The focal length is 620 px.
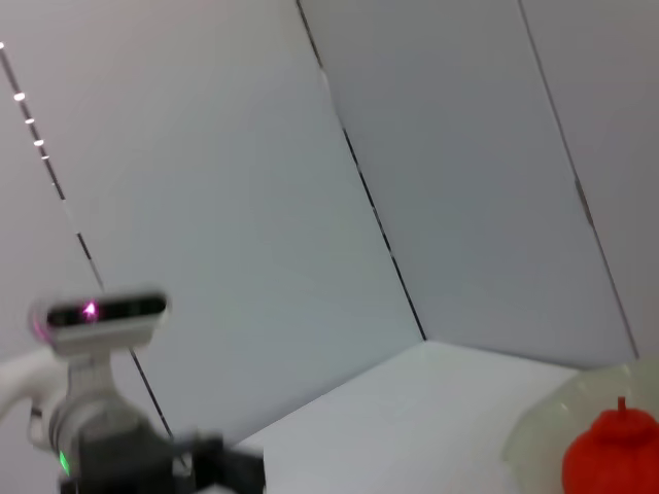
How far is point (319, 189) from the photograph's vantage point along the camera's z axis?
925 millimetres

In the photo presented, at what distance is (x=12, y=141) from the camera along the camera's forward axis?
0.774 meters

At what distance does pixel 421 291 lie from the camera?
941 millimetres

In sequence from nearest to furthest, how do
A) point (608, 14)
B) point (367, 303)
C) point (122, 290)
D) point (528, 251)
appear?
1. point (608, 14)
2. point (528, 251)
3. point (122, 290)
4. point (367, 303)

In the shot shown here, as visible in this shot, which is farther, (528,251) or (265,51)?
(265,51)

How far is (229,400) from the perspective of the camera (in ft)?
2.878

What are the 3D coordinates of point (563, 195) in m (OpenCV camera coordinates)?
(0.221, -0.052, 0.611)

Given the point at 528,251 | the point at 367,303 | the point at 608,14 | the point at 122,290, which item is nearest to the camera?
the point at 608,14

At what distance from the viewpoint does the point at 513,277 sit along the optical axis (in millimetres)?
732

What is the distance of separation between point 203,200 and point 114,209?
0.115 meters

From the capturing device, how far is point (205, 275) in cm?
86.2

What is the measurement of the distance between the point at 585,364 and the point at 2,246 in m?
0.697

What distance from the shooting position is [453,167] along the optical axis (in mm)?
748

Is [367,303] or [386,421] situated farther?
[367,303]

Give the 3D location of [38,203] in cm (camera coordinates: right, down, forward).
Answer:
(-37.1, -5.6, 78.5)

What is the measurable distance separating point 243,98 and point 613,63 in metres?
0.518

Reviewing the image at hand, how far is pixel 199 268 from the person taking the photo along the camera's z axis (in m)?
0.859

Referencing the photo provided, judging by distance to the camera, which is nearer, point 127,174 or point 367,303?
point 127,174

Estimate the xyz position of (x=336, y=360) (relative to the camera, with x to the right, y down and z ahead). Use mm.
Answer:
(0, 169, 936)

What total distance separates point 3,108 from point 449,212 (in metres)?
0.565

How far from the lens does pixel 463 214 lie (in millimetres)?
767

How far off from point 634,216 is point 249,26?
58.5 centimetres

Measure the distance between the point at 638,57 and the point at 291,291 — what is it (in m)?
0.559
